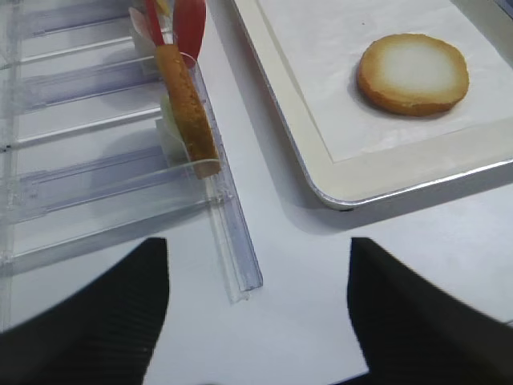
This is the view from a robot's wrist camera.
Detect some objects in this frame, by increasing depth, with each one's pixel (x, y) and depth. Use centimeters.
white tray: [360, 180], 31.7 cm
red tomato slice: [155, 33], 32.7 cm
red tomato slice: [189, 16], 33.6 cm
round bread bun: [406, 74], 35.6 cm
white paper sheet: [323, 42], 40.3 cm

